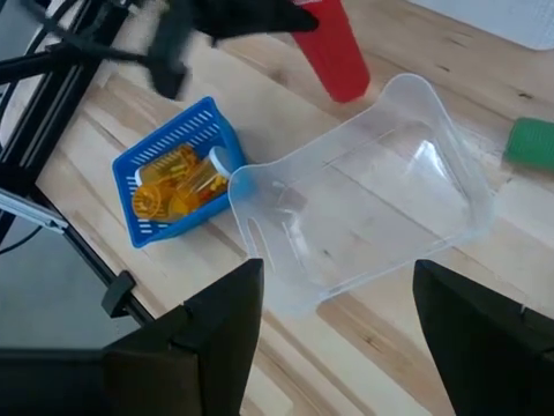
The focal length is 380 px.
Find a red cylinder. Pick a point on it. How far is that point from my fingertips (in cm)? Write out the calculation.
Where the fingertips would meet: at (340, 273), depth ≈ 10.9 cm
Red cylinder: at (330, 47), depth ≈ 30.6 cm
Ahead = object depth - fingertip depth = 30.6 - 10.9 = 19.7 cm
Right of the fingertips ≈ 1.1 cm
Down from the fingertips ≈ -15.1 cm
Distance = sqrt(ahead^2 + right^2 + down^2) = sqrt(19.7^2 + 1.1^2 + (-15.1)^2) = 24.8 cm
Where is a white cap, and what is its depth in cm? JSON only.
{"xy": [217, 154], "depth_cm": 39.6}
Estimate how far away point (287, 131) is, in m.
0.419
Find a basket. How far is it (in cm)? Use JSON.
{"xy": [200, 128], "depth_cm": 43.1}
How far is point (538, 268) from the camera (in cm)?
31.1
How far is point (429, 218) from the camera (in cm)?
35.0
